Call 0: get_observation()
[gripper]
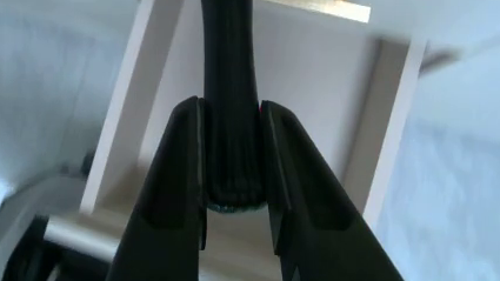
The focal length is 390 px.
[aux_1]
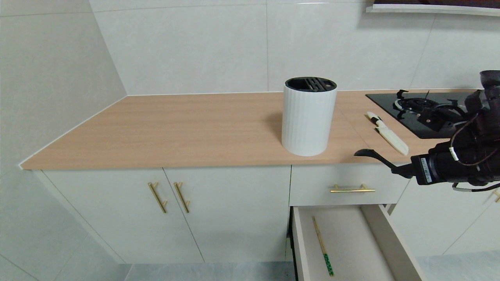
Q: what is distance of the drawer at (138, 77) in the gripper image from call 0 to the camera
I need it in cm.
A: Approx. 50.0 centimeters
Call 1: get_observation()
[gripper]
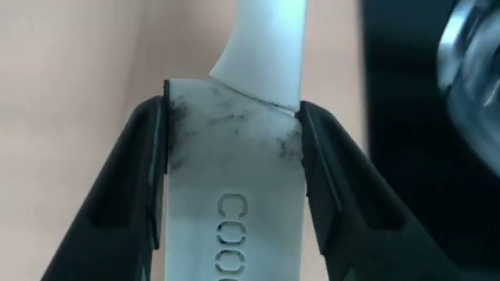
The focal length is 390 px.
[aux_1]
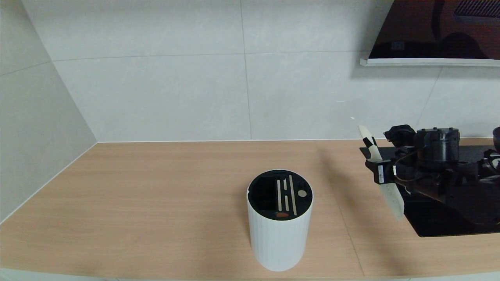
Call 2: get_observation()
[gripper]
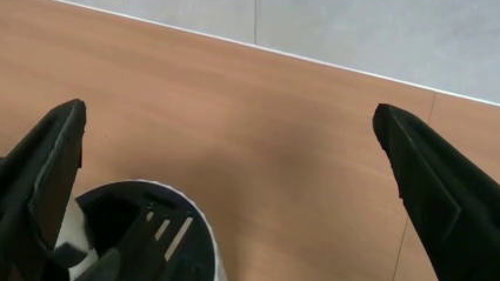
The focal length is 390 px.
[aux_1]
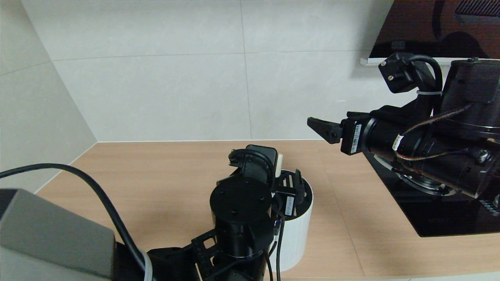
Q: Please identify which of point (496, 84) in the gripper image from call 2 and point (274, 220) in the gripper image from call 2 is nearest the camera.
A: Point (274, 220) in the gripper image from call 2
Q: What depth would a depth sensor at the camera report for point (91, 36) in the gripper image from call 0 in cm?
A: Approx. 102.6 centimeters
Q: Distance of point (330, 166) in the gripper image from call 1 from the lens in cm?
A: Approx. 9.8 centimeters
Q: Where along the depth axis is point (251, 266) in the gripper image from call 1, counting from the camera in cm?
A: Approx. 11.9 centimeters
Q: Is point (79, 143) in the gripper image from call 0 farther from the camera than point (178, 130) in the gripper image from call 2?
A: Yes
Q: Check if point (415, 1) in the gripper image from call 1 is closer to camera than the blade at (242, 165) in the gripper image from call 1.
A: No
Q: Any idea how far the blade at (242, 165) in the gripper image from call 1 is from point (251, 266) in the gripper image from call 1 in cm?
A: Approx. 3.1 centimeters
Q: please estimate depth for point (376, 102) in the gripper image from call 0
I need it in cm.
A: Approx. 57.1 centimeters
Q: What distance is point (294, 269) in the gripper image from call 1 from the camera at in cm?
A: Approx. 12.1 centimeters
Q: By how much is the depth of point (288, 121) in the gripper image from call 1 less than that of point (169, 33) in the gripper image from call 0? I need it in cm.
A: 45.8 centimeters
